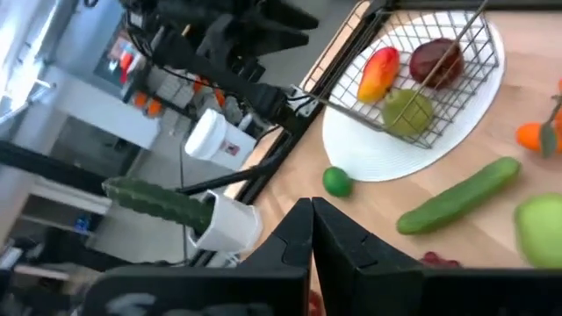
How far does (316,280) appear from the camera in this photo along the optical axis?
0.513m

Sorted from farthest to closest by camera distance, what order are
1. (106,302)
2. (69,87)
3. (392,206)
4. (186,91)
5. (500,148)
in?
(69,87) → (186,91) → (392,206) → (500,148) → (106,302)

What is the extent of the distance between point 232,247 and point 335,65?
52.7cm

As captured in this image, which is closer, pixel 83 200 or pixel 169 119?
pixel 169 119

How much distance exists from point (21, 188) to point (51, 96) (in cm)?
159.1

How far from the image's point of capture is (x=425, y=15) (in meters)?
0.583

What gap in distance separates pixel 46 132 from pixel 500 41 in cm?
624.5

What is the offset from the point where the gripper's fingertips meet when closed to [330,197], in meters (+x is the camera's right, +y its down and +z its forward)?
(0.089, 0.057, 0.468)

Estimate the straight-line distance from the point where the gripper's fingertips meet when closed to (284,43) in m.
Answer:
0.285

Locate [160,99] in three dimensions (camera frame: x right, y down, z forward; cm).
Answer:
(-107.5, -53.2, 249.7)

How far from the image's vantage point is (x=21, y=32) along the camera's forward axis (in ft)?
12.656

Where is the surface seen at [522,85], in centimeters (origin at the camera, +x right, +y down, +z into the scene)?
(32.9, -10.1, 38.3)

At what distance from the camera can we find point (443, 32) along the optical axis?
525mm

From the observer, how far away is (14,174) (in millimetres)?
4498

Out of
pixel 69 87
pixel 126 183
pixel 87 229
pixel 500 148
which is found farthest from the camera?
pixel 87 229

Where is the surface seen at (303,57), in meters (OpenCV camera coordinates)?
(0.222, -1.058, 2.926)

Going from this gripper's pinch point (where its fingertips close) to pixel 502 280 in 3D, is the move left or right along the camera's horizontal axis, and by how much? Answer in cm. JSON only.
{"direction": "right", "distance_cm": 1.6}

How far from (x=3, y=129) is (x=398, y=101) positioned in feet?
18.896

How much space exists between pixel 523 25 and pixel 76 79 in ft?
19.413

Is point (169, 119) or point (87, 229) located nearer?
point (169, 119)

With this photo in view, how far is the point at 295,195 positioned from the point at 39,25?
17.552 feet

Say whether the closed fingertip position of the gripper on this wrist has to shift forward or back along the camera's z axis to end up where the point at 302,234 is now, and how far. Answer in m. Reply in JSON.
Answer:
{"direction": "back", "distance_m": 0.036}

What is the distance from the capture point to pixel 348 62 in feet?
2.347

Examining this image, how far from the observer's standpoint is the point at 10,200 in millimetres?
4383

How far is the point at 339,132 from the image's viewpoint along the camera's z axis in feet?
2.086

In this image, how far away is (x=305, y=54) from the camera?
2917 millimetres

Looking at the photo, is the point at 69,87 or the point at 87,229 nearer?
the point at 69,87
